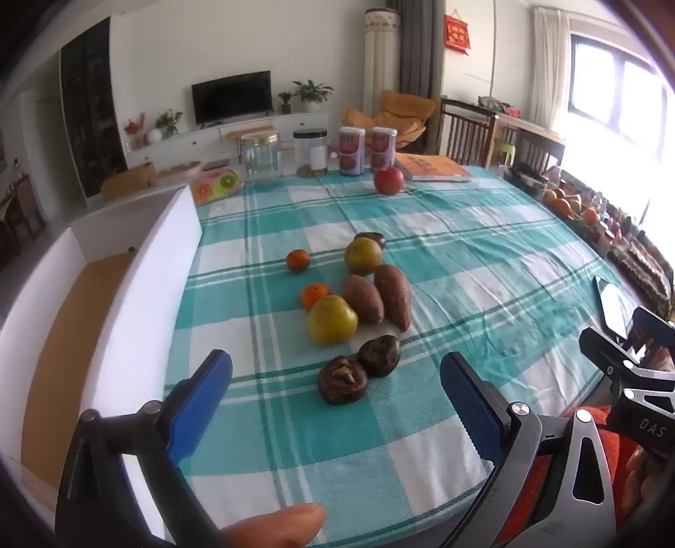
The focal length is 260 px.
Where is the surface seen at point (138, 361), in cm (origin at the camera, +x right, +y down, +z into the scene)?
(-18.0, 7.6, 18.0)

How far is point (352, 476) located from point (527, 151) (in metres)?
3.641

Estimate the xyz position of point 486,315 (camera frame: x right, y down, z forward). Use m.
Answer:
(0.195, 0.047, 0.293)

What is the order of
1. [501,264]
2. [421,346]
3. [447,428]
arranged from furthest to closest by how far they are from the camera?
[501,264], [421,346], [447,428]

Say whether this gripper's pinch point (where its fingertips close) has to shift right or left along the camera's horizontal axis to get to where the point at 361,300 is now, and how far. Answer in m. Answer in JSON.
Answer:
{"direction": "right", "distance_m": 0.028}

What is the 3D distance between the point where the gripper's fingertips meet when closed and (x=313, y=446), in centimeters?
12.4

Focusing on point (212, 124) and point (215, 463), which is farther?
point (212, 124)

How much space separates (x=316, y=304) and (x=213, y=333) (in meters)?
0.128

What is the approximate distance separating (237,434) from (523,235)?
597mm

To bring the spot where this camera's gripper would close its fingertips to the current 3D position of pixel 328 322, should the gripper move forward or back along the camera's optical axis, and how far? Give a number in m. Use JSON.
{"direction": "forward", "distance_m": 0.116}

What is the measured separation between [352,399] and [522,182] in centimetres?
102.2

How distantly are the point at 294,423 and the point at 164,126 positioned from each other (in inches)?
123.01

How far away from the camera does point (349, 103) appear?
249.8cm

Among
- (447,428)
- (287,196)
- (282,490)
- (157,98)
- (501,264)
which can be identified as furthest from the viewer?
(157,98)

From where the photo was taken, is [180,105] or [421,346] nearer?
[421,346]

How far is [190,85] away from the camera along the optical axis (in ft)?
6.142

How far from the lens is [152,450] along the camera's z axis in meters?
0.046

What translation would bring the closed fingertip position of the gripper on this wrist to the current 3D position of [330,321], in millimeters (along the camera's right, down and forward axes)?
(-4, 5, 116)

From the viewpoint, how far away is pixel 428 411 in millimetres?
208

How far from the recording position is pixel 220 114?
218.9 cm

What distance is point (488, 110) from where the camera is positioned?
56.86 inches

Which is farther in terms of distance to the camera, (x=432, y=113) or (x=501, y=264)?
(x=432, y=113)

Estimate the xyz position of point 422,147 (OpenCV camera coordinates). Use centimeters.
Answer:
(90.9, -137.0, 235.3)

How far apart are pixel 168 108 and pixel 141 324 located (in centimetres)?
304.0

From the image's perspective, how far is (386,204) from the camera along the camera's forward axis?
506mm

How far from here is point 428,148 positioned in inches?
90.91

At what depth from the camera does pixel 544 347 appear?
24.9cm
